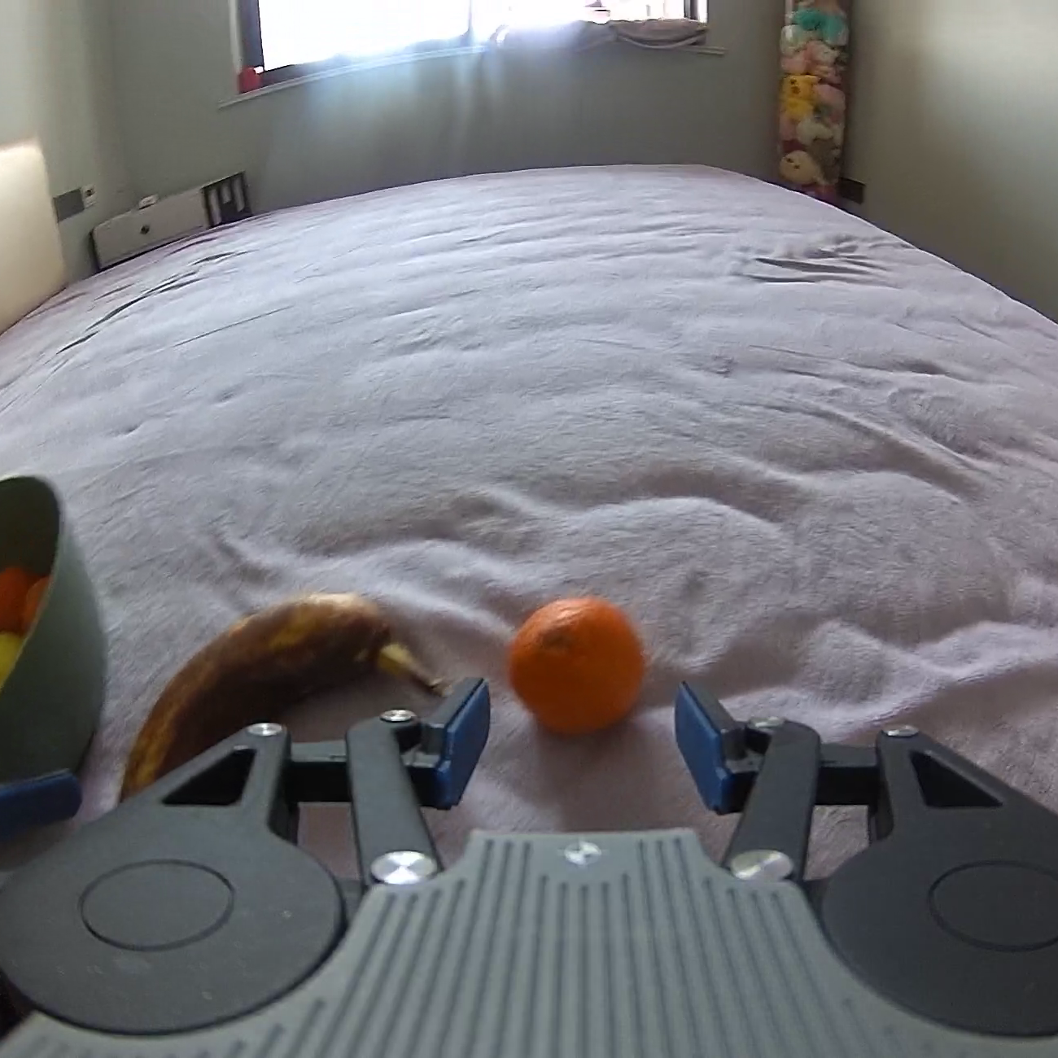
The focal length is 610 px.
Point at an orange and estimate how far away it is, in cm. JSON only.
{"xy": [577, 666], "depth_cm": 19.1}
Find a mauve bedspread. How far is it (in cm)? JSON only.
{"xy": [862, 497], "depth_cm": 28.9}
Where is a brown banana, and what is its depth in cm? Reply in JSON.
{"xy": [310, 644], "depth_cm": 20.4}
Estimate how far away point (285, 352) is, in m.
0.48
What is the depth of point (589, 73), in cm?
165.3
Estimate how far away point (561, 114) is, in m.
1.74
